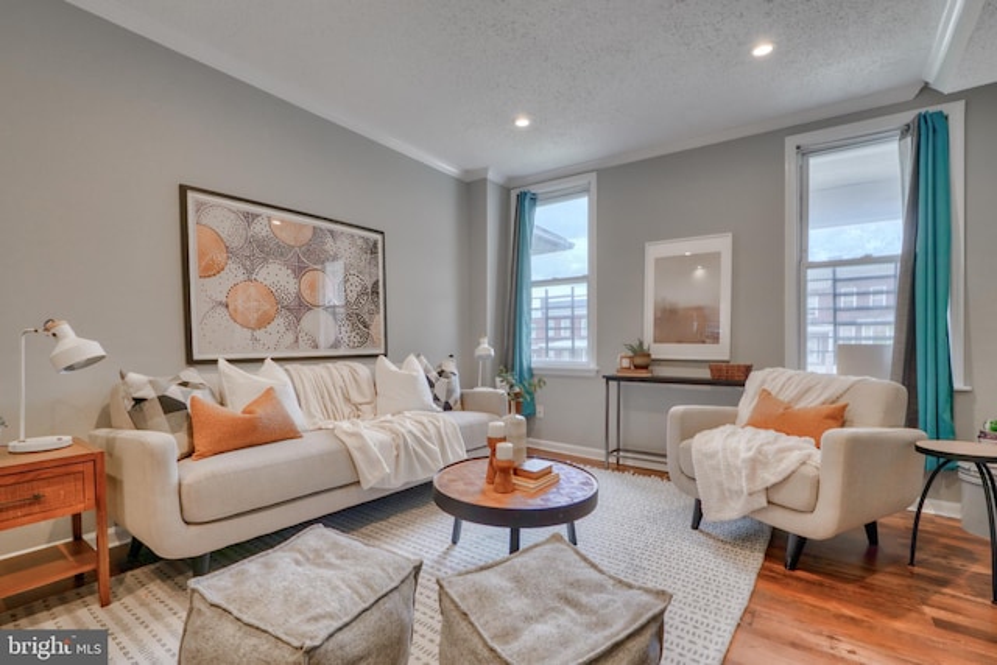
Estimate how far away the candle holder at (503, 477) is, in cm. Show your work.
Opposite edges: (503, 460), (503, 494)
Actual span ≈ 14.0 cm
Apparent span = 494 − 460 = 34 px
Focal length ≈ 460 px
Depth = focal length × actual span ÷ apparent span = 460 × 14.0 ÷ 34 = 189.4 cm
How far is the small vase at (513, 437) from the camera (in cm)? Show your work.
Opposite edges: (510, 413), (519, 465)
Actual span ≈ 24.1 cm
Apparent span = √((519 − 510)² + (465 − 413)²) = 53 px
Depth = focal length × actual span ÷ apparent span = 460 × 24.1 ÷ 53 = 209.2 cm
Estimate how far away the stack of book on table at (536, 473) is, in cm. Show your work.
Opposite edges: (512, 478), (559, 478)
Actual span ≈ 20.4 cm
Apparent span = 559 − 512 = 47 px
Depth = focal length × actual span ÷ apparent span = 460 × 20.4 ÷ 47 = 199.7 cm
